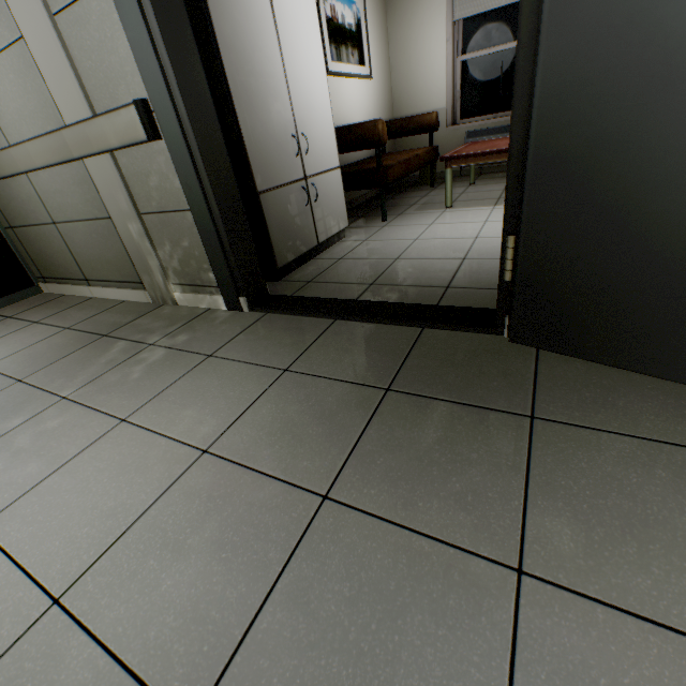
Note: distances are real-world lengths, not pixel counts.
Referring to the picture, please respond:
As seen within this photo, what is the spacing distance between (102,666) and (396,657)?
24.5 inches

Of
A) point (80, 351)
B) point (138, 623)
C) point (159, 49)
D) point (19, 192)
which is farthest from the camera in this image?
point (19, 192)

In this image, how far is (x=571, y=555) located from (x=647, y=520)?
214 mm

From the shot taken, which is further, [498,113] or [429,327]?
[498,113]

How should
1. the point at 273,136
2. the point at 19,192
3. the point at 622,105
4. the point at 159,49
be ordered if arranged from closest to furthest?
the point at 622,105, the point at 159,49, the point at 273,136, the point at 19,192

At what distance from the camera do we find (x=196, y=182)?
1.86m

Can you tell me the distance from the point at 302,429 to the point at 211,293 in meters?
1.49

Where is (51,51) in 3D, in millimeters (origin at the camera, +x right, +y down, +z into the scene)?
(-1563, -1563, 1842)

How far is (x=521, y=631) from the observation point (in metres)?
0.67

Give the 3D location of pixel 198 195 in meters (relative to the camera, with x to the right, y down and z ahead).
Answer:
(-0.80, -0.82, 1.90)

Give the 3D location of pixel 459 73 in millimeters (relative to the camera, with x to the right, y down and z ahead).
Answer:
(1732, -4016, 5109)

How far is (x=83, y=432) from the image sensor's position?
1426 mm

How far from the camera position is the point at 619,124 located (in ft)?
3.00

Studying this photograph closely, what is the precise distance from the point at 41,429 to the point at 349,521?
1.46 meters

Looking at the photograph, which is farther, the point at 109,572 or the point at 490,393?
the point at 490,393

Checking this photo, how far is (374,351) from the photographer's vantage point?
160cm

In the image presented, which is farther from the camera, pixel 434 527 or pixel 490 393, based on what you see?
pixel 490 393

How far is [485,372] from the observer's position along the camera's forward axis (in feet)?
4.41

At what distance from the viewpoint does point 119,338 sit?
2207 millimetres

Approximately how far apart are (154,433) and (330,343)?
0.85 m

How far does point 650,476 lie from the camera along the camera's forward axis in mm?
888

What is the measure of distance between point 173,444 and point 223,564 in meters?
0.56

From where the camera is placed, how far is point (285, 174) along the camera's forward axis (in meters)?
2.52
